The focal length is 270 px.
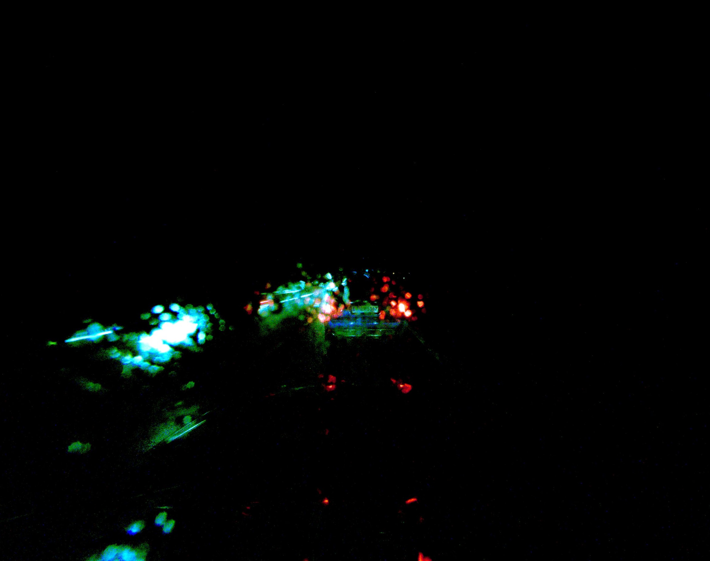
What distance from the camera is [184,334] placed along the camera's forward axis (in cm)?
508

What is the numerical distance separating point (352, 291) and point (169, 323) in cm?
355

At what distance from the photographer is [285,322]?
31.4 feet

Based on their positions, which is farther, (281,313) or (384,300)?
(281,313)

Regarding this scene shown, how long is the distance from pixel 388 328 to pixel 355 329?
65cm

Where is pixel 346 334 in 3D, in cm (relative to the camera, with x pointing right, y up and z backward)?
(-27, -111, -543)

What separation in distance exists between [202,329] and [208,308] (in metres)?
0.45

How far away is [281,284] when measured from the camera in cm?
4897

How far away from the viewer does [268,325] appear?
826 cm

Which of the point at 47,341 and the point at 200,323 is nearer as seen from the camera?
the point at 200,323

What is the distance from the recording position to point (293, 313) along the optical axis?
12152 mm

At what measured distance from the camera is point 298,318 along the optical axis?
34.8 feet

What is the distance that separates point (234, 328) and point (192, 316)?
0.94 m

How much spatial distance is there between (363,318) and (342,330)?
0.48 meters

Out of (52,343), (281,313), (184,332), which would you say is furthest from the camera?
(281,313)

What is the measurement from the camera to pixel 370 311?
5.44m

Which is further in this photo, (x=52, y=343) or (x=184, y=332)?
(x=52, y=343)

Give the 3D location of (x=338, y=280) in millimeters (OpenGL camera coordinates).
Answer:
(-444, -36, -5530)

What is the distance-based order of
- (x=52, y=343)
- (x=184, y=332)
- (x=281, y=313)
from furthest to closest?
(x=281, y=313), (x=52, y=343), (x=184, y=332)

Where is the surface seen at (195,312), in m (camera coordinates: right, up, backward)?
(-3.31, -0.66, -5.36)

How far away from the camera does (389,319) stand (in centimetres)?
538

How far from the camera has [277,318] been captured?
9.94 meters

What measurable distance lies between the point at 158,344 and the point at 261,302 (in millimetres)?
3015
